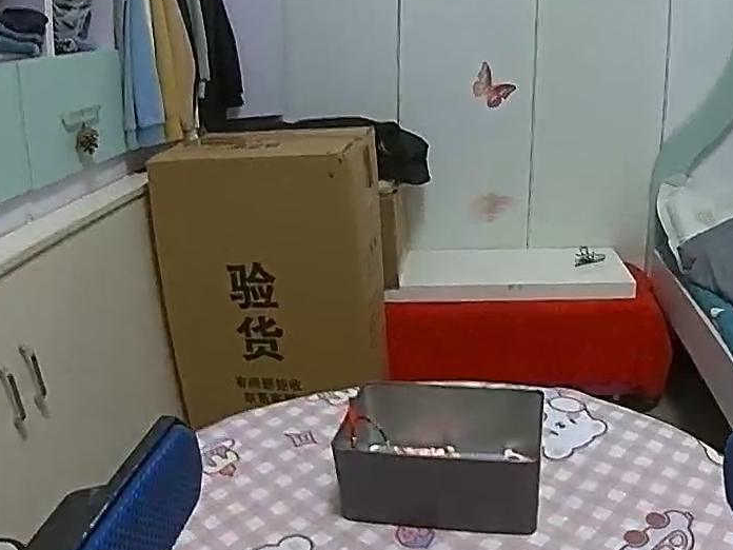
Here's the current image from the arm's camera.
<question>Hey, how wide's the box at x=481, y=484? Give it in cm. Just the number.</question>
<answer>14</answer>
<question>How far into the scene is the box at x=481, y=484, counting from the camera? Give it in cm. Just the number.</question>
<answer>42</answer>
